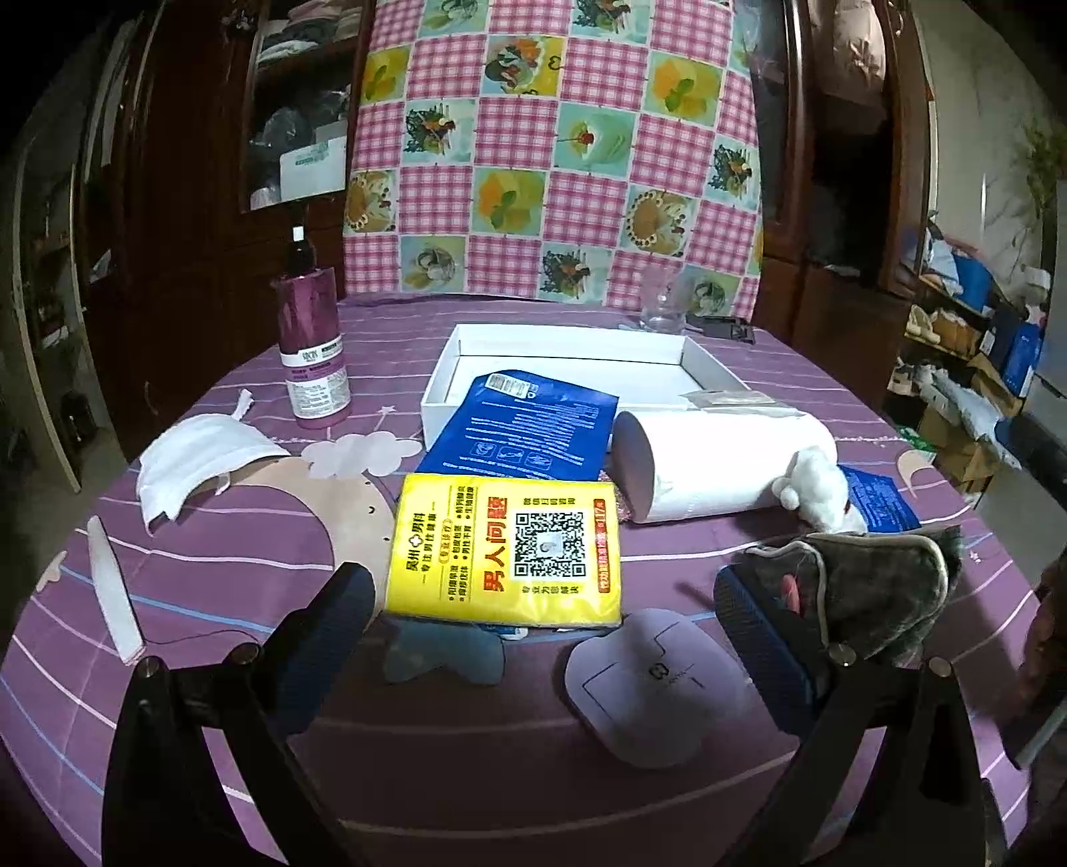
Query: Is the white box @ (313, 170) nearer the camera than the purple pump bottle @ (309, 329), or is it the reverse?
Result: The purple pump bottle
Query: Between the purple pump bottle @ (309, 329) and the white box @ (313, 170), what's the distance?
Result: ~60.3 centimetres
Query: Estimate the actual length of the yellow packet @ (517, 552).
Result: ~9.9 centimetres
